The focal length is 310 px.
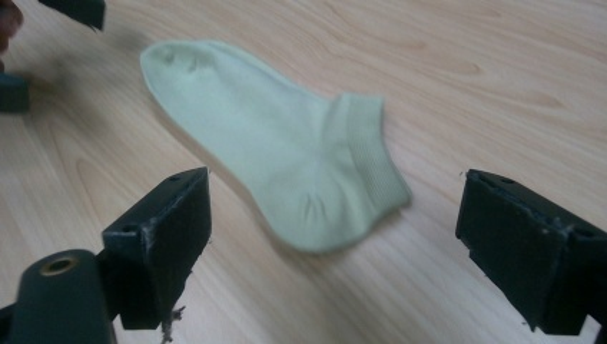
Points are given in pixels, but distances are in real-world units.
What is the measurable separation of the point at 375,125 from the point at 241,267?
10.3cm

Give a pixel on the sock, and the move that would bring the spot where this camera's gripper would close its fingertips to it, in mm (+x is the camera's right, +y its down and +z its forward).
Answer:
[278, 144], offset (-24, -24, 81)

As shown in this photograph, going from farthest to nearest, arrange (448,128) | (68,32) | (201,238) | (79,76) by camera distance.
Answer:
(68,32) → (79,76) → (448,128) → (201,238)

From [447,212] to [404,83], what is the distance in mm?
94

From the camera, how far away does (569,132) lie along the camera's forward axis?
176mm

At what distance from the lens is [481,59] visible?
213mm

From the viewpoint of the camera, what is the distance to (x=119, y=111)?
22.4cm

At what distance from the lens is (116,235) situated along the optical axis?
62mm

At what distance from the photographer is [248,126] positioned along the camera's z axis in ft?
0.67

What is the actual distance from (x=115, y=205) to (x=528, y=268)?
0.648 ft

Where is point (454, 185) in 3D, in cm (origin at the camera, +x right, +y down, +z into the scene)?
(8.1, 0.8, 16.7)

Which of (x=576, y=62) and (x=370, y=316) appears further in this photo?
(x=576, y=62)

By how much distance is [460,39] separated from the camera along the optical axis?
0.23m

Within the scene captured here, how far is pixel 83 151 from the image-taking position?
0.682 ft

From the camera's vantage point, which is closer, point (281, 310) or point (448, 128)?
point (281, 310)

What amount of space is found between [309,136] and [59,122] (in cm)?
18.6

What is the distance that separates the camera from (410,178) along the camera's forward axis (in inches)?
6.75

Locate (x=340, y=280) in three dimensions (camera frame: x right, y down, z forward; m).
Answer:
(0.018, 0.052, 0.148)
